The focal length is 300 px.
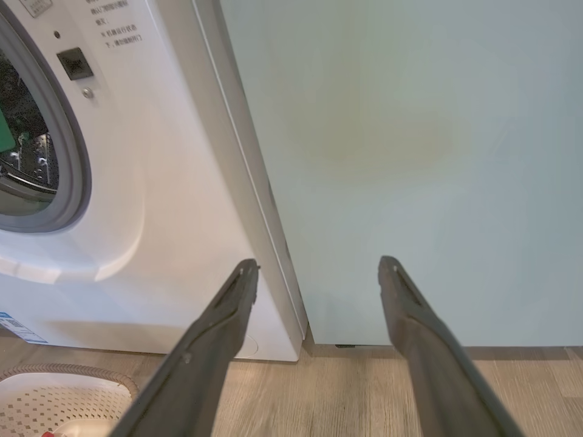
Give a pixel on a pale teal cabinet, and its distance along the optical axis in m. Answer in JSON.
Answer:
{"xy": [443, 152], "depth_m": 0.229}

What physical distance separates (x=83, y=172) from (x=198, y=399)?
33.8 centimetres

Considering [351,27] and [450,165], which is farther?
[450,165]

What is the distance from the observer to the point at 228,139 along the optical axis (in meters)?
0.256

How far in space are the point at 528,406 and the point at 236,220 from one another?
50.3 cm

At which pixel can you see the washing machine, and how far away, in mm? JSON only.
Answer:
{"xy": [158, 200], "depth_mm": 303}

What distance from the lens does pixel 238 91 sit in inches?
9.15

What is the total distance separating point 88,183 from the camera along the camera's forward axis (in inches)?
13.22

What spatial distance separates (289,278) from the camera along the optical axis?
1.208 ft

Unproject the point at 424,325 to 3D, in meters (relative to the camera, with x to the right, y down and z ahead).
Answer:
(0.035, 0.028, 0.075)

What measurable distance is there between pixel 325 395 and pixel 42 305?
1.634 ft

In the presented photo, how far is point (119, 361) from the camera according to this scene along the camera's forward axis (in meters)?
0.607

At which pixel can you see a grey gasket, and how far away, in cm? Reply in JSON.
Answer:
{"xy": [79, 169], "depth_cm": 31.8}

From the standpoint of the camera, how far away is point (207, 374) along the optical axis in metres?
0.069

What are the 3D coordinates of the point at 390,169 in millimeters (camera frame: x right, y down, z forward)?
(83, -41, 246)

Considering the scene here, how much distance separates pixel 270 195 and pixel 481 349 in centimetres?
45.7

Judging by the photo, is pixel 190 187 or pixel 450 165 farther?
pixel 190 187

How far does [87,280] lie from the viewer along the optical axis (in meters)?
0.435

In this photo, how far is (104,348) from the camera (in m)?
0.597

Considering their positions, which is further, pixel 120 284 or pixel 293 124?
pixel 120 284
